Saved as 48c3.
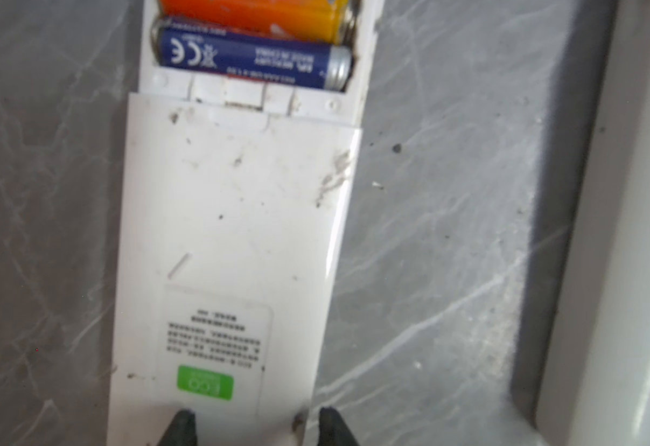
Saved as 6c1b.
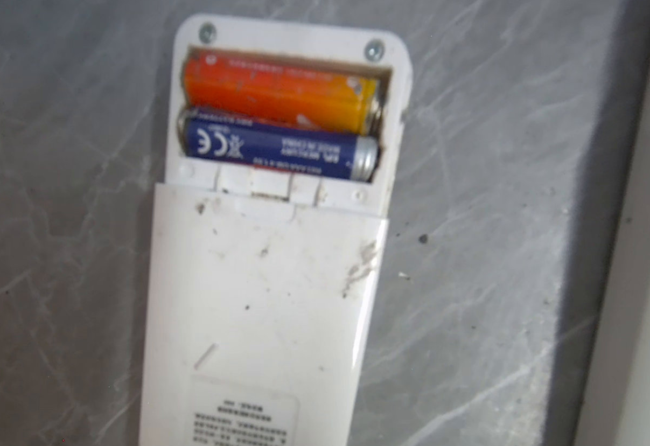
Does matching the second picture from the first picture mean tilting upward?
yes
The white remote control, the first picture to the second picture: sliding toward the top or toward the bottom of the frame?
toward the bottom
